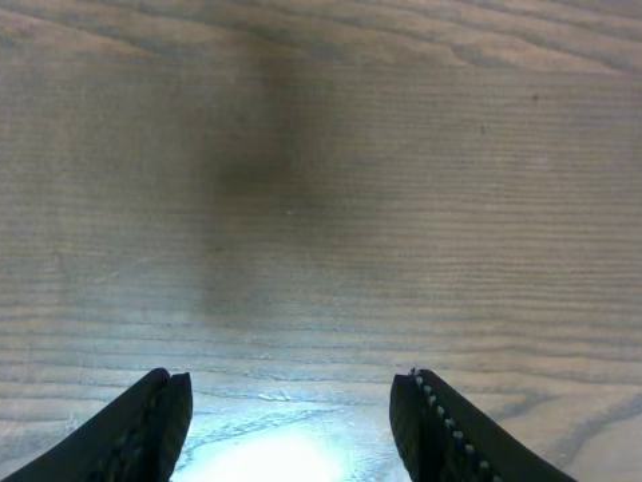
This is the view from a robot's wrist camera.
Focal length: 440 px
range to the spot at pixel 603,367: 243 mm
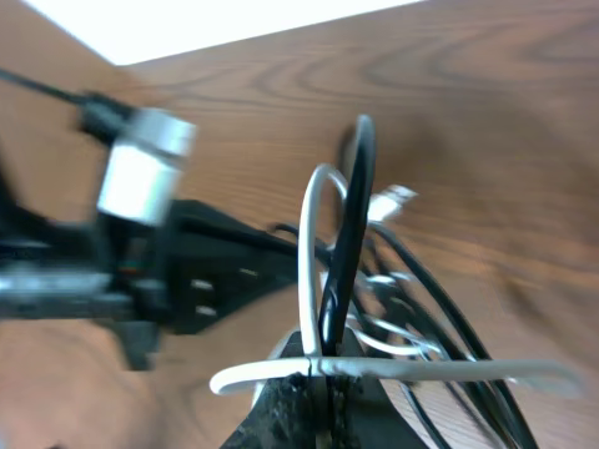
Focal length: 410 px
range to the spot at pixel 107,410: 596 mm
